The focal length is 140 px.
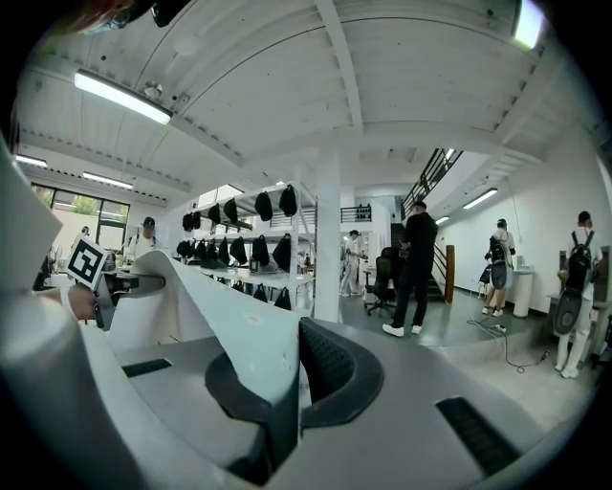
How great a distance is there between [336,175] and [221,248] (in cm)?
146.4

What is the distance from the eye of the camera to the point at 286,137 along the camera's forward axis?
5.604 feet

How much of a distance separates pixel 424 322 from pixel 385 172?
575.6 cm

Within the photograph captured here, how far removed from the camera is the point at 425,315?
1.872m

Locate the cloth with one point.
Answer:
[221,335]

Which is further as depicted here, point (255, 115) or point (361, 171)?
point (361, 171)

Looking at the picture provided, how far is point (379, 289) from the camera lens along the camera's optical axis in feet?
6.882

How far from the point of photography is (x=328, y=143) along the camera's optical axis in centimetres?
156.4

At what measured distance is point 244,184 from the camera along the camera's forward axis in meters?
5.510

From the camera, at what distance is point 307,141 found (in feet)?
5.452

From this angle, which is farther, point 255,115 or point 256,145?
point 256,145

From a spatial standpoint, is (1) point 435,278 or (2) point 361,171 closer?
(1) point 435,278

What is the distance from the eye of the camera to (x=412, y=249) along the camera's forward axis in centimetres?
151.2

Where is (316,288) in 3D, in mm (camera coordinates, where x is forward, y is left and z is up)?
(1476, -136, -436)

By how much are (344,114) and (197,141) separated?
1848mm

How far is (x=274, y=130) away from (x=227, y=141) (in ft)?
2.412

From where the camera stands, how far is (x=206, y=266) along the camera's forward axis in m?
1.641

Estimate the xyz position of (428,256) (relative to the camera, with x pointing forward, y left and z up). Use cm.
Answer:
(139.5, -147.1, -11.9)
